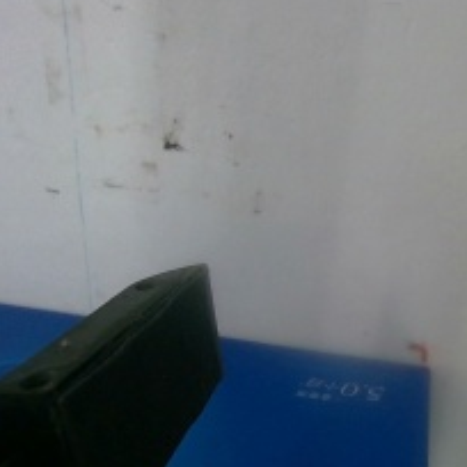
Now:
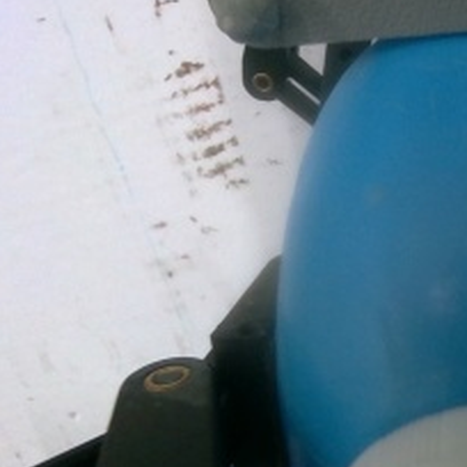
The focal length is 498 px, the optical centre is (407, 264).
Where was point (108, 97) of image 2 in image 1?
out of view
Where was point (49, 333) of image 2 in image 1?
out of view
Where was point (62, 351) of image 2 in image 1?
out of view
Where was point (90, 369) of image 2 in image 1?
out of view
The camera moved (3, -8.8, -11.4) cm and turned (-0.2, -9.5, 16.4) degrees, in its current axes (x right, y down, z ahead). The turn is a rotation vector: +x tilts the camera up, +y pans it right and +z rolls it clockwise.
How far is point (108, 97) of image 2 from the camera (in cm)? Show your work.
In image 1: out of view, so can't triangulate
Estimated depth: about 28.0 cm
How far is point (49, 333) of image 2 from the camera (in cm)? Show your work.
In image 1: out of view, so can't triangulate
Estimated depth: about 33.7 cm
